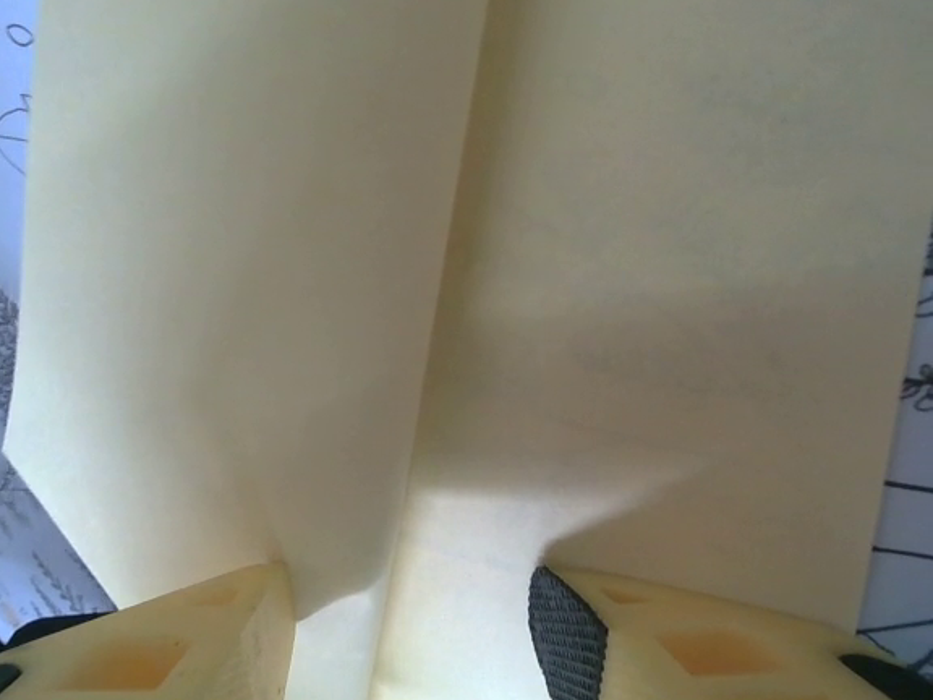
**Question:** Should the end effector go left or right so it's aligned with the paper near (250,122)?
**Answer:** left

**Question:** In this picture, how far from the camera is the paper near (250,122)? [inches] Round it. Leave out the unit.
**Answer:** 3

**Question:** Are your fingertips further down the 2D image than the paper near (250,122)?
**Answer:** yes

